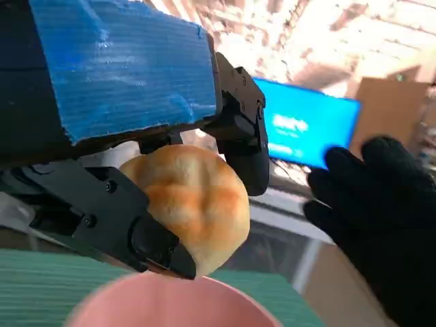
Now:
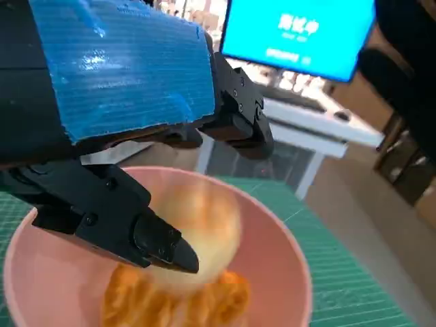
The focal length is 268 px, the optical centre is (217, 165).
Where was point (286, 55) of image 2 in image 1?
[281, 148]
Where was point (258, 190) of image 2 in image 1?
[258, 287]
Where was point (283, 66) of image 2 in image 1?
[279, 157]
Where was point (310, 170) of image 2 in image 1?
[308, 257]
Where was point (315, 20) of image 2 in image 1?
[305, 121]
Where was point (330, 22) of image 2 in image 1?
[318, 123]
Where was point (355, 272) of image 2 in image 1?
out of view
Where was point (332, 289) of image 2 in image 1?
out of view
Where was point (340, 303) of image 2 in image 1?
out of view
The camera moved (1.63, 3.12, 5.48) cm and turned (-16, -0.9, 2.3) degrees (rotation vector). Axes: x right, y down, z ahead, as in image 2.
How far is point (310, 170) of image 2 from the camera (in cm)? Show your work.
Same point in image 1: (308, 257)
Lens distortion: small
Without the rotation = (308, 257) rotated by (16, 0.9, -2.3) degrees = (310, 176)
Shift in y = 176 − 170 = 6 px, too small to triangulate
Depth ≈ 137.6 cm
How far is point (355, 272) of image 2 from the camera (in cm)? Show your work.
Same point in image 1: out of view, so can't triangulate
Depth ≈ 34.5 cm
